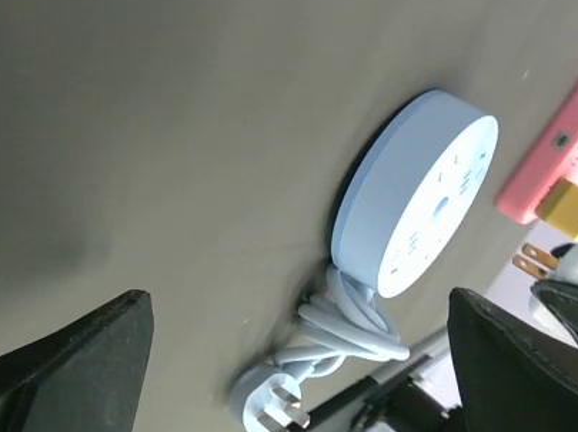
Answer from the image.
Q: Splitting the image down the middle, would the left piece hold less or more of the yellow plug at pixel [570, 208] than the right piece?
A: less
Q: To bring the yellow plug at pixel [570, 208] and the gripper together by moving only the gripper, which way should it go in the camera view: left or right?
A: right
